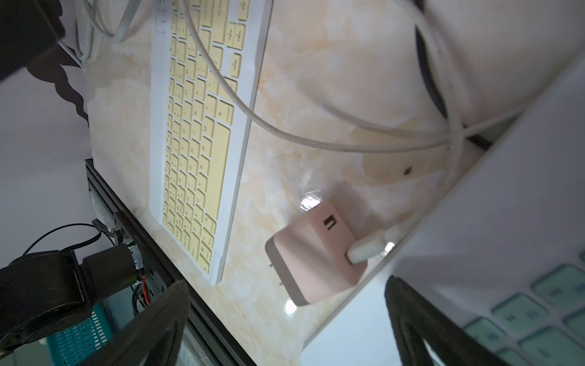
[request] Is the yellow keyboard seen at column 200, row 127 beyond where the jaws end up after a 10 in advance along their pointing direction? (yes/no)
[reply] no
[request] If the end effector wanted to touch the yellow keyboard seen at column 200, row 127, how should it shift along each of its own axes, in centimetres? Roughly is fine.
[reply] left by 8 cm; up by 4 cm; forward by 12 cm
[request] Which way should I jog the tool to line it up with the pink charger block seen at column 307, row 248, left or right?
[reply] right
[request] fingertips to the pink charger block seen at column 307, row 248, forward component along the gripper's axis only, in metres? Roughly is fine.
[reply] 0.02 m
